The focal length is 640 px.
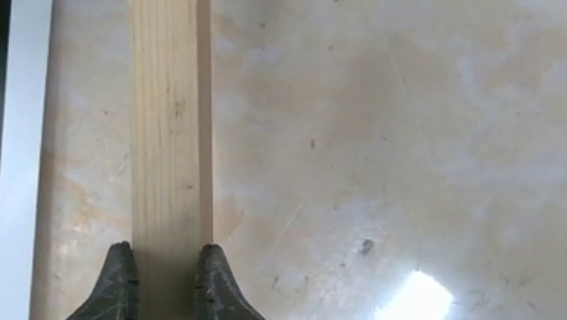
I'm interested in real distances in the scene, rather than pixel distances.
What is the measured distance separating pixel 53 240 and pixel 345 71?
0.430ft

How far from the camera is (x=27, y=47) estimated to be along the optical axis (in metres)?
0.233

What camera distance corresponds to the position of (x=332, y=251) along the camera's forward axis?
24.8 cm

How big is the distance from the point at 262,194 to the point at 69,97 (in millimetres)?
84

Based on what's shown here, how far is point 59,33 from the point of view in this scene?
237 mm

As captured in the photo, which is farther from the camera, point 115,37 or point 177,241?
point 115,37

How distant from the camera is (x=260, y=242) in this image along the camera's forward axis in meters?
0.247

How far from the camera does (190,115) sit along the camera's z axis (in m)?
0.127

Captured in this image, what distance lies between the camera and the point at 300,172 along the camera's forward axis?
0.806 feet

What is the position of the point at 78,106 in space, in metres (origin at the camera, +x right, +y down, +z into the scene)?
(-0.080, -0.021, 0.240)

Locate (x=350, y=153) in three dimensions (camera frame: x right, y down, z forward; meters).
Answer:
(0.024, -0.002, 0.246)

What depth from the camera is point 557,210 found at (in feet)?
0.825

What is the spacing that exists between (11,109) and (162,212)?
5.33 inches

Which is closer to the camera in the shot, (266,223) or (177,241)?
(177,241)

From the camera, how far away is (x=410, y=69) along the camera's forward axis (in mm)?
245

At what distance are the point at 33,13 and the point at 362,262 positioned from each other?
0.158m

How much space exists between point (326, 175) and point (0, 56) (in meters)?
0.133

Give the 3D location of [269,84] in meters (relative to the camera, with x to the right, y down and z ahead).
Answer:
(-0.006, -0.029, 0.243)

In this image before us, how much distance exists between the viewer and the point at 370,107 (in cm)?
24.5

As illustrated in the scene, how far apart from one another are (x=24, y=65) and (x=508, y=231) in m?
0.194

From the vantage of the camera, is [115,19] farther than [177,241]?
Yes
